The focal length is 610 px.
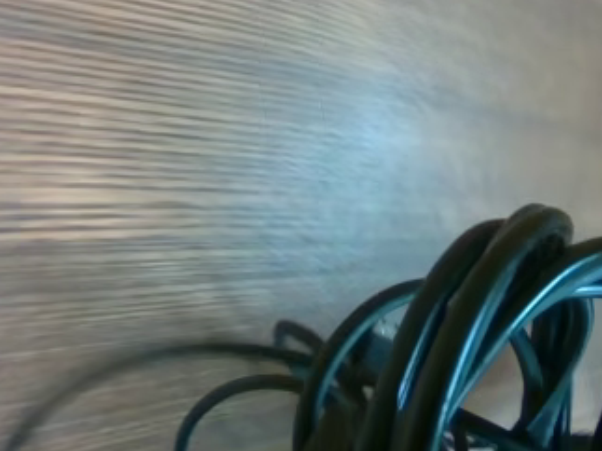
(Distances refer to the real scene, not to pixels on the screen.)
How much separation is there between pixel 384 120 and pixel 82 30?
0.353 ft

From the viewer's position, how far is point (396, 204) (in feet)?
0.780

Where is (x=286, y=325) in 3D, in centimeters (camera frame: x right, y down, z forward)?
(-0.5, 3.6, 22.1)

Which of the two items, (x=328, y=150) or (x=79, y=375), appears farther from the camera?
(x=328, y=150)

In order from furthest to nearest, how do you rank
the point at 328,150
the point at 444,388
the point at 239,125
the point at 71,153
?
1. the point at 328,150
2. the point at 239,125
3. the point at 71,153
4. the point at 444,388

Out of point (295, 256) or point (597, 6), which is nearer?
point (295, 256)

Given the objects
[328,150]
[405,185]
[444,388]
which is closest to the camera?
[444,388]

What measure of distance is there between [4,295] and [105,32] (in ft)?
0.243

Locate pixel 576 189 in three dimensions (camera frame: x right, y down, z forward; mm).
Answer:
(148, -19, 307)

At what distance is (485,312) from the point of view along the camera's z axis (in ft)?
0.248

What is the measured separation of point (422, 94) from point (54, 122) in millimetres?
131

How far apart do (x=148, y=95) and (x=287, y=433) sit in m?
0.135

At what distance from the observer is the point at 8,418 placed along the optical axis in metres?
0.177

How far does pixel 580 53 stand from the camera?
0.283 m

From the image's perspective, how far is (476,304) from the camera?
75 mm

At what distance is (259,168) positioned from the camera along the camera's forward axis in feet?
0.661

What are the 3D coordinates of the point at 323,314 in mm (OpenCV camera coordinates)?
(9, 34, 231)

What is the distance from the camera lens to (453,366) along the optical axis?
0.073 metres

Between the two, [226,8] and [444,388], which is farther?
[226,8]

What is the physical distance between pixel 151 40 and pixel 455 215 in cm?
14.6

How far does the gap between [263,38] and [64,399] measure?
0.123 m

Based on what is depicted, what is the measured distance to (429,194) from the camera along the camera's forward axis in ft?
0.812

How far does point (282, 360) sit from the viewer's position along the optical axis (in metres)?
0.224
